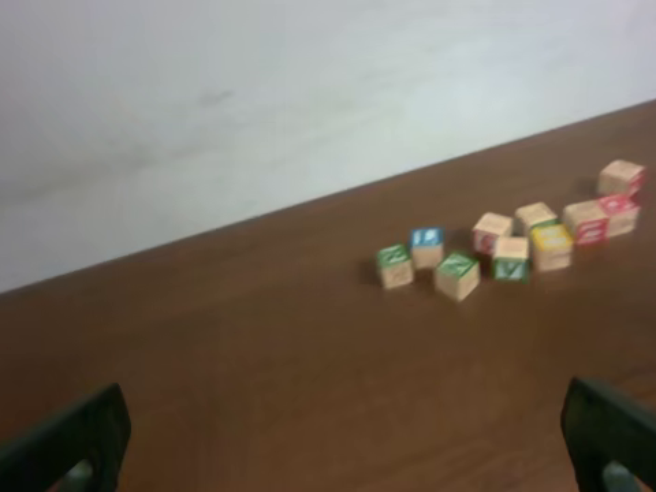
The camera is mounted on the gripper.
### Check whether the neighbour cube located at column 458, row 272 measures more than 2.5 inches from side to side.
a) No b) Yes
a)

